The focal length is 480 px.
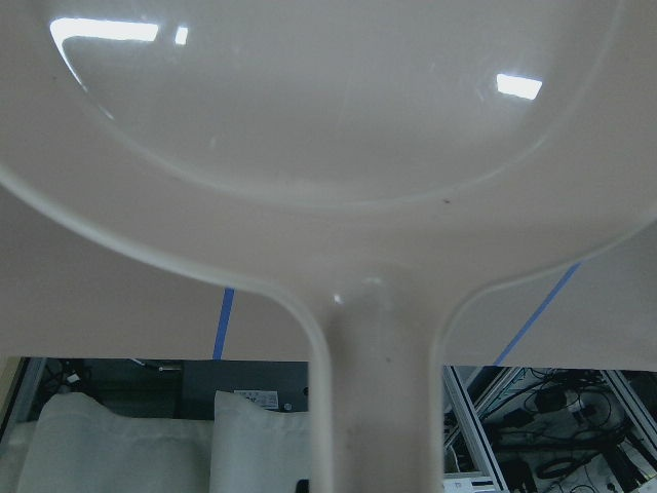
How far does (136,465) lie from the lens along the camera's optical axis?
38.29 inches

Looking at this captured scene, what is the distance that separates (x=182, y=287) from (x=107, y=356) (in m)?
0.14

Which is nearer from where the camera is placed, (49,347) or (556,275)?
(49,347)

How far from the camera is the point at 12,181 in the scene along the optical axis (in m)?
0.18

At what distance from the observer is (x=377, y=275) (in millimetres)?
201

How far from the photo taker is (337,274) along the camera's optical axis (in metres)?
0.20

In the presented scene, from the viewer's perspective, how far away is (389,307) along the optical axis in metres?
0.19

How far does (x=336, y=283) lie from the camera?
0.20 meters

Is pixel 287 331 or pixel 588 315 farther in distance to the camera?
pixel 588 315

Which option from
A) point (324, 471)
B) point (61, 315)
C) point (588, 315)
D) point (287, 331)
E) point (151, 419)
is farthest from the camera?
point (151, 419)

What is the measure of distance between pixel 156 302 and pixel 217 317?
0.07 m

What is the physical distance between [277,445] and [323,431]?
0.98 metres

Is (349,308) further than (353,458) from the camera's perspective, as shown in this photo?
Yes

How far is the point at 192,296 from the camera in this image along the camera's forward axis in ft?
1.62

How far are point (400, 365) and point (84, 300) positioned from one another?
1.303 feet

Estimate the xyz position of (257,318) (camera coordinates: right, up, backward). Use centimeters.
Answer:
(-8.1, -7.8, -53.7)

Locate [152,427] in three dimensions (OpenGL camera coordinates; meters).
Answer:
(-0.385, -0.390, -1.042)

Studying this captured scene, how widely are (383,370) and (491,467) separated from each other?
46.48 inches

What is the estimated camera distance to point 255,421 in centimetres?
106.0

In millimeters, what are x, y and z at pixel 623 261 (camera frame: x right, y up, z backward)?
(361, -15, -584)

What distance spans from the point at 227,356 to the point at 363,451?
0.44 meters

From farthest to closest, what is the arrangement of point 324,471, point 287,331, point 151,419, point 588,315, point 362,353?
point 151,419 > point 588,315 > point 287,331 > point 362,353 > point 324,471

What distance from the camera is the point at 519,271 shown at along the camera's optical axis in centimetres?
19.3
